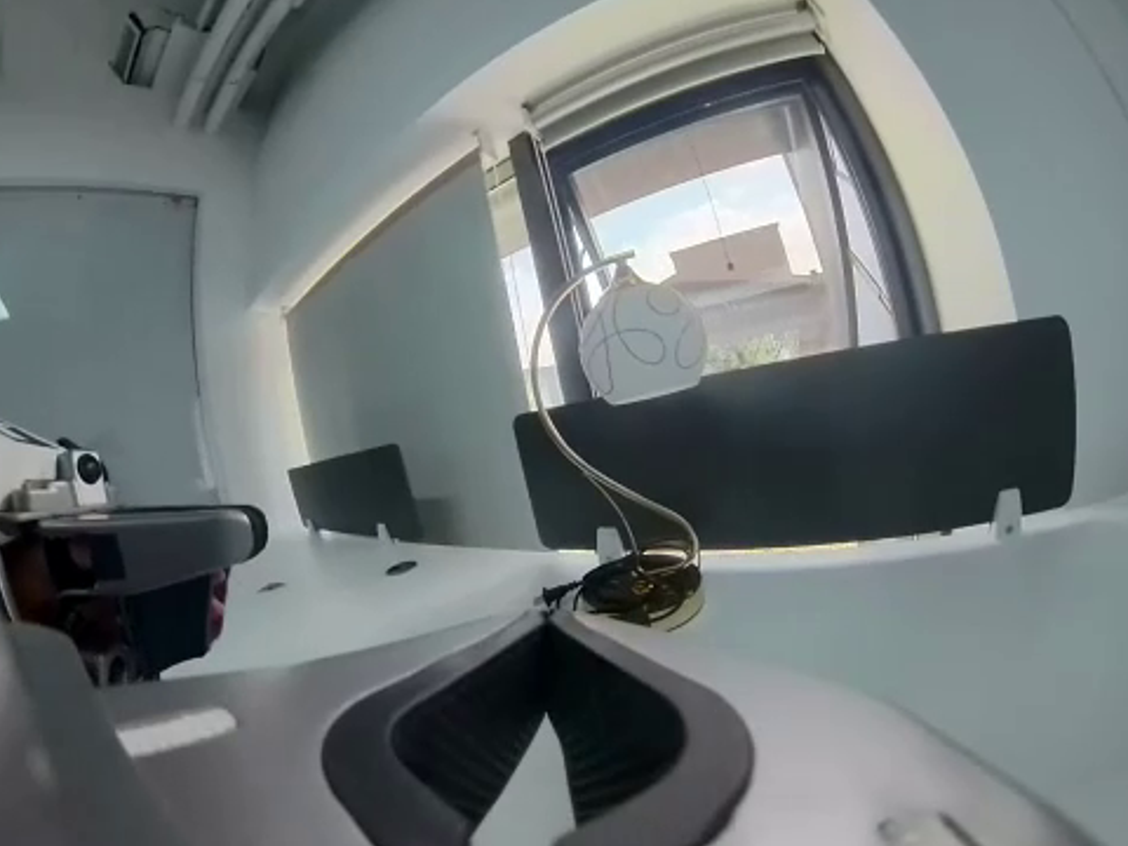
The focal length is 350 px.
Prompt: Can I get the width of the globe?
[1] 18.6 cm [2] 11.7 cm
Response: 2

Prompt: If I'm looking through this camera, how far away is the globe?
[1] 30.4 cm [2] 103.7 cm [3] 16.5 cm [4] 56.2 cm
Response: 1

